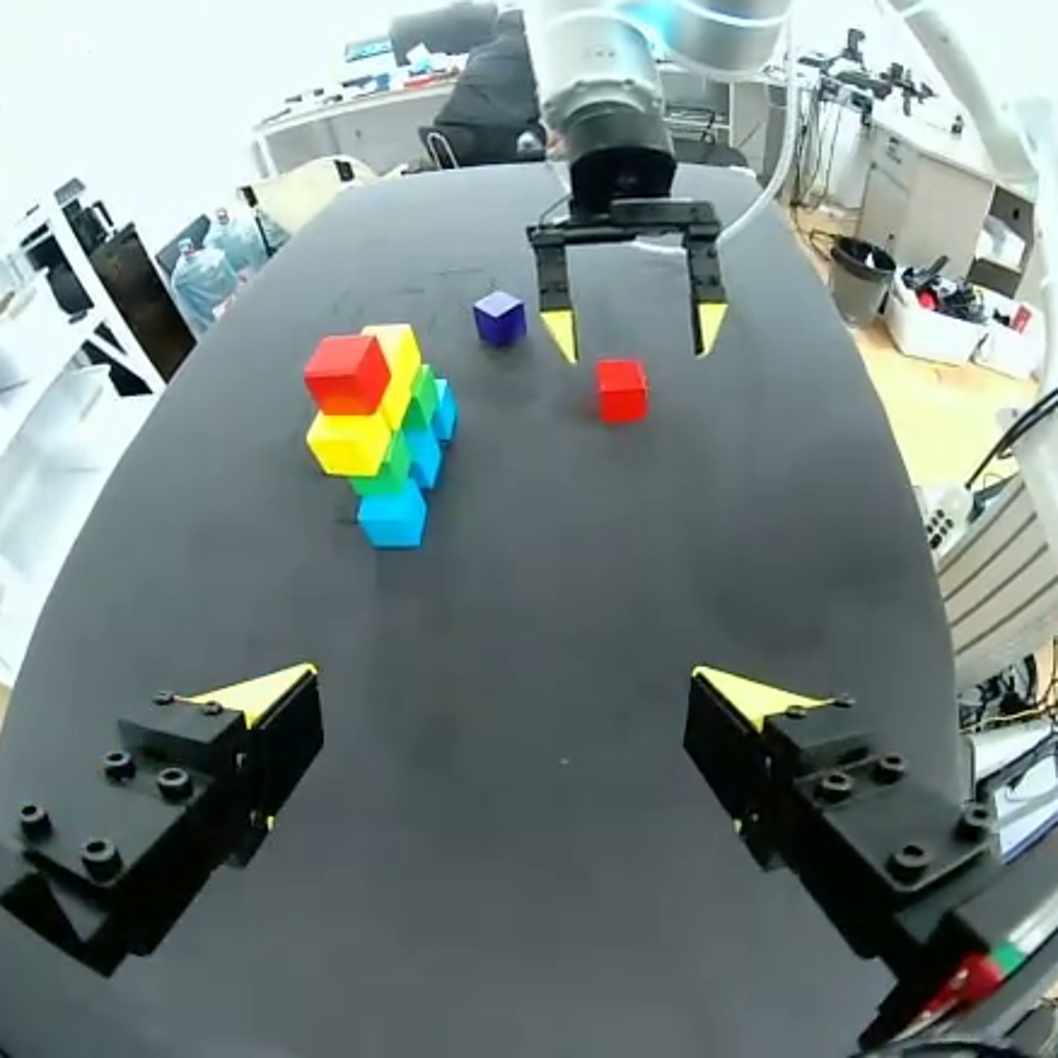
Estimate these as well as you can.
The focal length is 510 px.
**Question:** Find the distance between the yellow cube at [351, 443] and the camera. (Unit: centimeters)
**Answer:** 24.2 cm

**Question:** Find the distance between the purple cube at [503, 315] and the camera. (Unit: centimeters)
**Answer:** 38.8 cm

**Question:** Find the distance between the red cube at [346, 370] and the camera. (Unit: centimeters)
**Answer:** 22.7 cm

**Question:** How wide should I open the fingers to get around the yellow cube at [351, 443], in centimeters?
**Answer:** 4.0 cm

